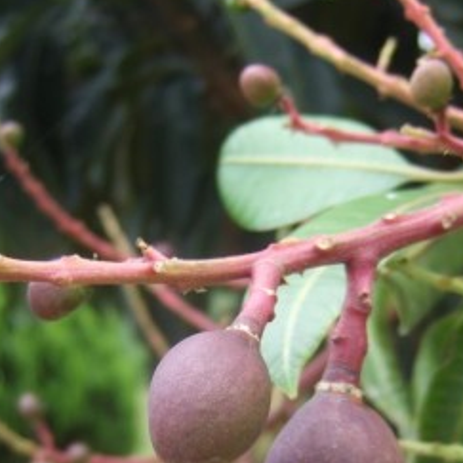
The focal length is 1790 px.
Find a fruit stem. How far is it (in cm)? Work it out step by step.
Position in the image: (351, 326)
Opposite edges: (340, 383), (362, 258)
Size in the image = √((362 - 340)² + (383 - 258)²) = 127 px
Physical size ≈ 2.7 cm
Distance = focal length × physical size / size in the image = 1790 × 2.7 / 127 = 38.1 cm
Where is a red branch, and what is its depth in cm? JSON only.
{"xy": [281, 252], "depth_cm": 36.4}
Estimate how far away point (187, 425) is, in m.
0.351
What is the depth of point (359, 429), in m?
0.364
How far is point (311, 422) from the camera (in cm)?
36.4
